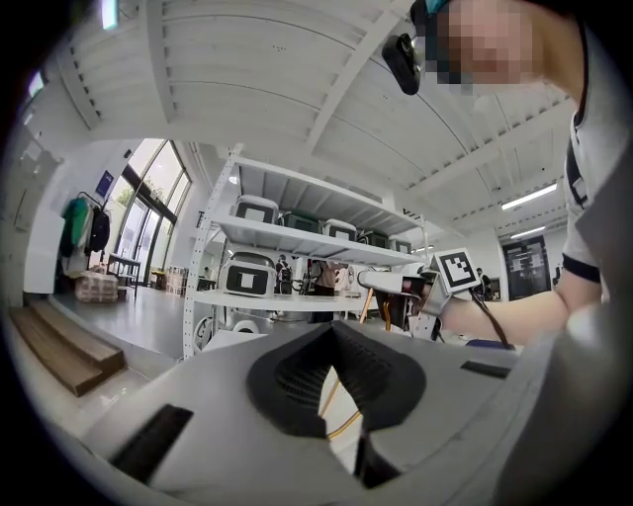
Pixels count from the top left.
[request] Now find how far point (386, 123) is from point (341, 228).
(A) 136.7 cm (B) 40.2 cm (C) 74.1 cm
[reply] (A) 136.7 cm
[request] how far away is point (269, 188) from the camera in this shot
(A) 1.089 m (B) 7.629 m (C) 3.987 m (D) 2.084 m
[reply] (A) 1.089 m
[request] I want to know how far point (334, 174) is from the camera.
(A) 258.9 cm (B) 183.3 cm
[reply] (B) 183.3 cm
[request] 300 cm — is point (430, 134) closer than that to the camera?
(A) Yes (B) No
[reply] (A) Yes
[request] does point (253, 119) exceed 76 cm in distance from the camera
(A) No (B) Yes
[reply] (B) Yes
